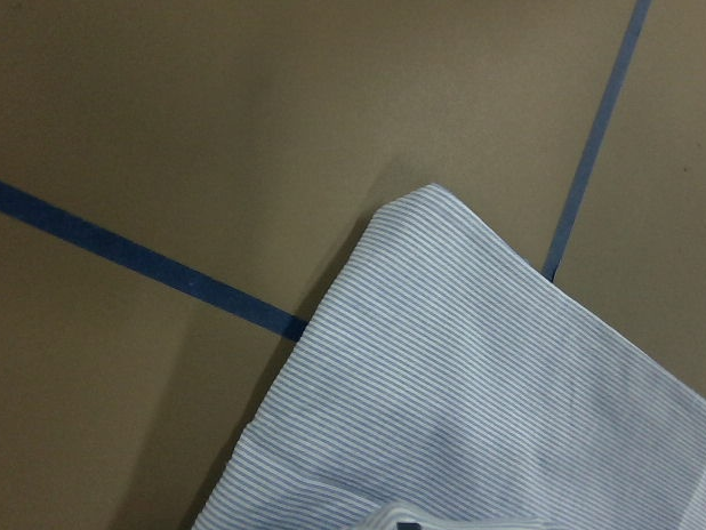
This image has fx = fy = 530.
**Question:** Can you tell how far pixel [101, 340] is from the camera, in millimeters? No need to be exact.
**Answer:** 199

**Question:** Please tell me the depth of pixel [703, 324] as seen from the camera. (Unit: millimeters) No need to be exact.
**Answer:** 326

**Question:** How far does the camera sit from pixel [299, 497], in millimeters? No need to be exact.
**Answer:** 215

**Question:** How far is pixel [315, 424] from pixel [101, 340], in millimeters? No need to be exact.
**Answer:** 90

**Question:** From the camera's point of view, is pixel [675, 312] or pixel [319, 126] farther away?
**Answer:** pixel [675, 312]

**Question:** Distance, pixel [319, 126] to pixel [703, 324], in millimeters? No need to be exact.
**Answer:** 267

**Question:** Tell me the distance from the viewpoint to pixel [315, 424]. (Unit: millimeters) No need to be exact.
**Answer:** 219

